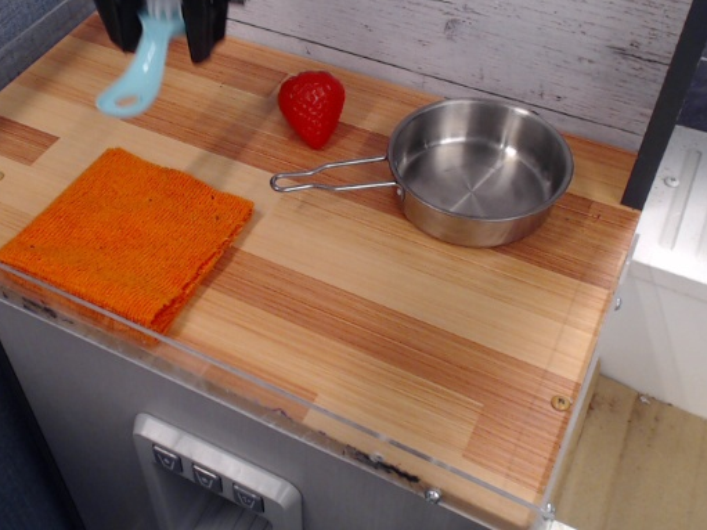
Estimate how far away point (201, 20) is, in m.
0.44
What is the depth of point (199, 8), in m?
0.43
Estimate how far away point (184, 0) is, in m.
0.43
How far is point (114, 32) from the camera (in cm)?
46.6
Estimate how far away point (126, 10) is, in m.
0.47
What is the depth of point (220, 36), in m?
0.47
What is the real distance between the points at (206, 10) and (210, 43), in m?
0.02
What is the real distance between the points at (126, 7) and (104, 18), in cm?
1.4
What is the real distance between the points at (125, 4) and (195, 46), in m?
0.05
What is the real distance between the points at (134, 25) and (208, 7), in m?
0.07
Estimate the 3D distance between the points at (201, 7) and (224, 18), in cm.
3.2
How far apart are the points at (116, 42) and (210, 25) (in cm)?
6.5
